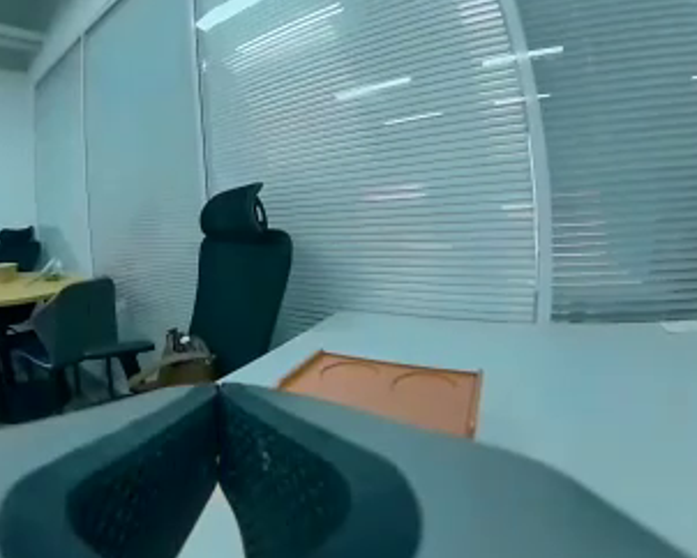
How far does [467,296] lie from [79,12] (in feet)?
9.096

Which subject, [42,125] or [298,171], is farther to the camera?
[42,125]

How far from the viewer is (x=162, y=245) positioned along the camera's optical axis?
1.432 m

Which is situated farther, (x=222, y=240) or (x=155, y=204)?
(x=155, y=204)

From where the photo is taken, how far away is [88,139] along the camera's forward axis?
1.585m

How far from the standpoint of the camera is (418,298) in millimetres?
1024

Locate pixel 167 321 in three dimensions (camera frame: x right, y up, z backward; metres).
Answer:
(-0.831, -0.230, -1.505)

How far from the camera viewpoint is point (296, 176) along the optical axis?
3.600 ft

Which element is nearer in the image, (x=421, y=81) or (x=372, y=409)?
(x=372, y=409)

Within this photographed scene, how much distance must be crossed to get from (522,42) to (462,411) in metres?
0.846

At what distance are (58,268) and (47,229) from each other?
91.1 cm

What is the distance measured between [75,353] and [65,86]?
191.3 centimetres

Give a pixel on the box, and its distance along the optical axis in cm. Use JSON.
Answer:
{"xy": [391, 386], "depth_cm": 49.5}

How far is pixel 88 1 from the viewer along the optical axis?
1365 millimetres

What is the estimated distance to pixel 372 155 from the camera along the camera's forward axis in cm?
99.1

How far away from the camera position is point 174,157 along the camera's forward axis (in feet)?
4.275

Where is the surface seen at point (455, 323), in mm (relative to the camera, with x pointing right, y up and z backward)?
(279, -118, -963)

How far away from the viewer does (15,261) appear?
6.572 ft
